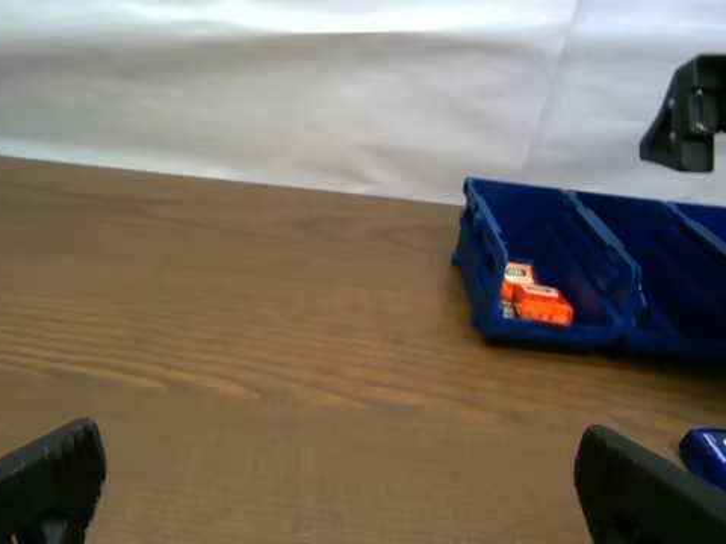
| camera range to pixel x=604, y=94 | 561 mm |
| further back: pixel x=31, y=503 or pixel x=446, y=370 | Pixel x=446, y=370 |
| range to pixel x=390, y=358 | 365 mm |
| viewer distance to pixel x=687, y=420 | 355 mm |
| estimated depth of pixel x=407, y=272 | 474 mm |
